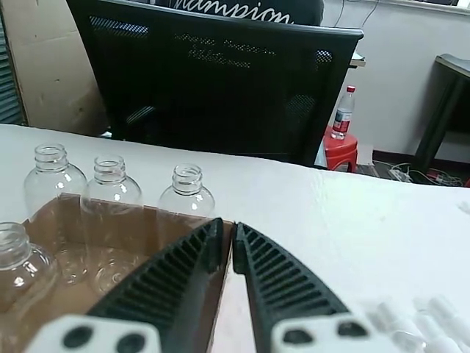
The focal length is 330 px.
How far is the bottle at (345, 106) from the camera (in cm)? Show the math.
Physical size ≈ 21.9 cm
Edge pixels: (337, 138), (351, 86)
Size in the image = √((351 − 337)² + (138 − 86)²) = 54 px
Depth = focal length × physical size / size in the image = 330 × 21.9 / 54 = 133.8 cm
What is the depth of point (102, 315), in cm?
8.5
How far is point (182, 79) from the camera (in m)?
0.58
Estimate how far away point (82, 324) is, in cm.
7.7
